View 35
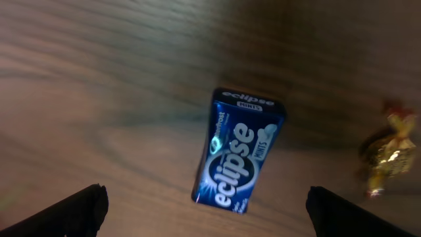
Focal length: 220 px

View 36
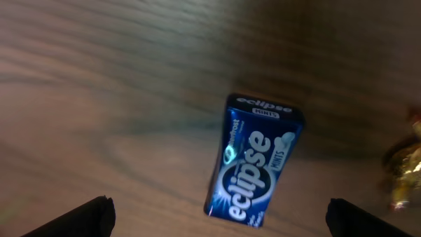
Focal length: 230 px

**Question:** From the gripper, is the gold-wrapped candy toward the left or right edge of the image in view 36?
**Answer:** right

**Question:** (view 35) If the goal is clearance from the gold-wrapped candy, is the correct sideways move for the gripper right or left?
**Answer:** left

